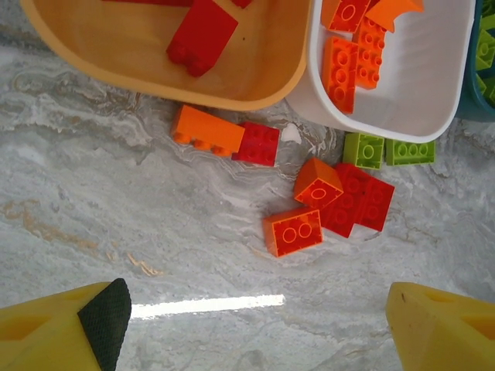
### So the gripper opens to 1 cm. Is the orange brick at <195, 127> narrow enough for it? Reply YES or NO.
NO.

### Toward the orange brick at <195, 127>: must the lime green lego at <363, 150> shift left or right in the frame?
Left.

